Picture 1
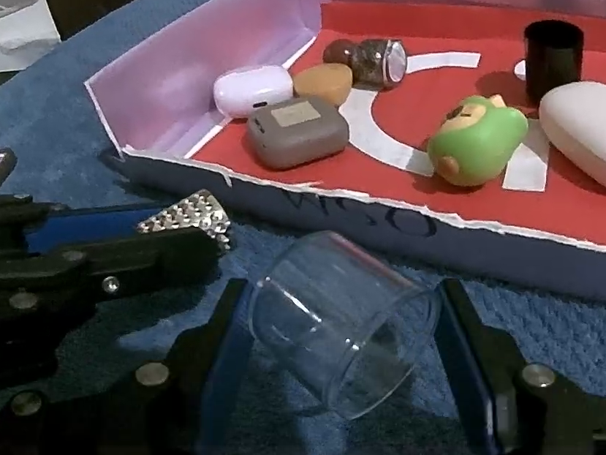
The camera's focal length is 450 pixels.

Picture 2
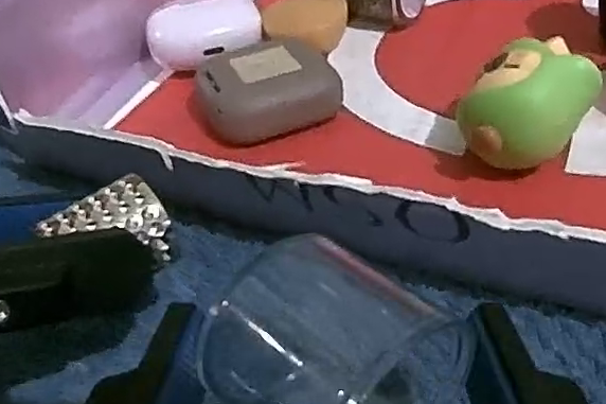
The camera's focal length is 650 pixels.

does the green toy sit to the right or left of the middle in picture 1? right
